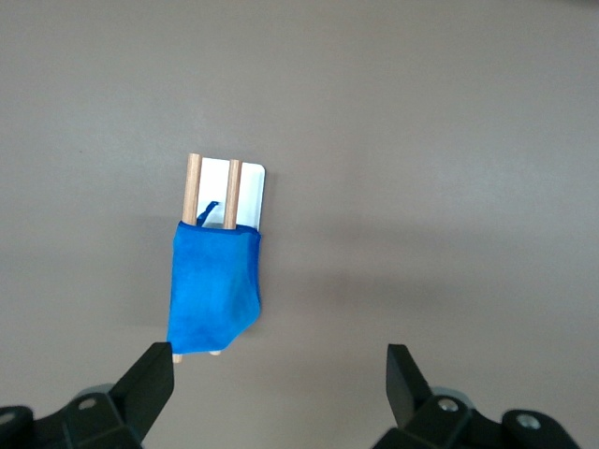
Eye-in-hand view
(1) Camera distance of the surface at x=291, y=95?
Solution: 0.522 m
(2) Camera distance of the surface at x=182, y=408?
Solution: 0.561 m
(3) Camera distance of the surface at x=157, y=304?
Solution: 0.542 m
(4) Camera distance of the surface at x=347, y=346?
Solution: 0.567 m
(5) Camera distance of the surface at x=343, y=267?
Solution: 0.553 m
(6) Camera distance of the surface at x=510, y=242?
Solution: 0.565 m
